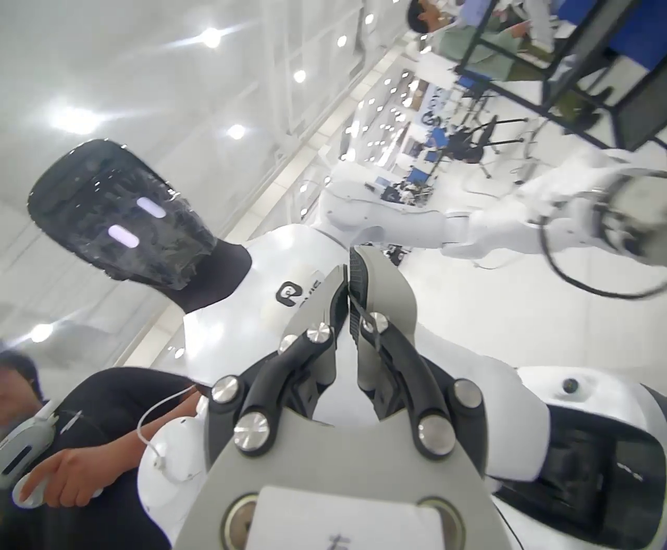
Query: Between point column 603, row 357 and point column 261, row 77, how much farther out is the latter, in m? No need to be exact.
Result: 2.6
Query: Between point column 344, row 230 and point column 601, row 340, how much farther out is the latter, in m? No need to be exact.
Result: 0.4
Query: Between point column 235, row 18 and point column 401, row 106, how much farther out is the latter, in m? No need to be exact.
Result: 3.0
Query: Work out how far point column 272, row 105 is from the camera's viewpoint. In m, please. No need to be exact.
Result: 4.0
Query: So how far is point column 344, row 230 from point column 401, row 106, in m? No need to be exact.
Result: 6.6
